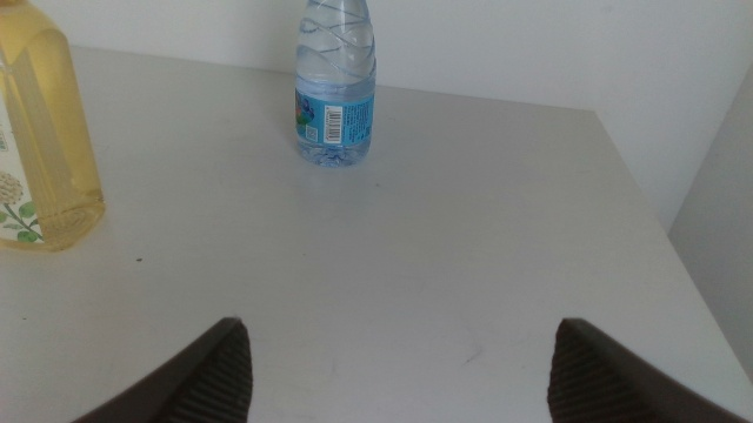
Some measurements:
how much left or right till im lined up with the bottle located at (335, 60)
left by 37 mm
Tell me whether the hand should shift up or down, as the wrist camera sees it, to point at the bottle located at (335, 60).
up
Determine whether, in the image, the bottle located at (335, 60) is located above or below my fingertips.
above
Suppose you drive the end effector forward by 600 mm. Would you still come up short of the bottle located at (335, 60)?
no
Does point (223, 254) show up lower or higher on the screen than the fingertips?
higher
